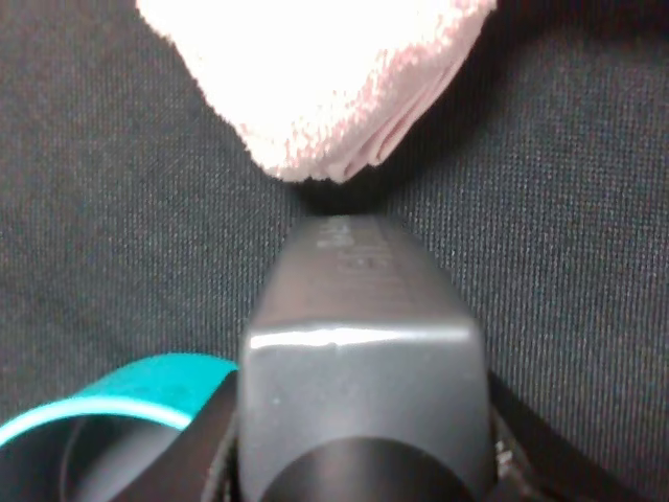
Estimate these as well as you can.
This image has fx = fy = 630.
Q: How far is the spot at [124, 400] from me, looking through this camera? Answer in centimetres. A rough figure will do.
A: 16cm
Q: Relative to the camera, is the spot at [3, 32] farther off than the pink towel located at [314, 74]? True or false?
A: true
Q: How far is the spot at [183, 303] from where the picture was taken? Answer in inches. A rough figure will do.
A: 9in
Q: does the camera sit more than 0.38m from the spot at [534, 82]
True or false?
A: false
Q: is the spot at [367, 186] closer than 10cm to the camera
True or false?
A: false
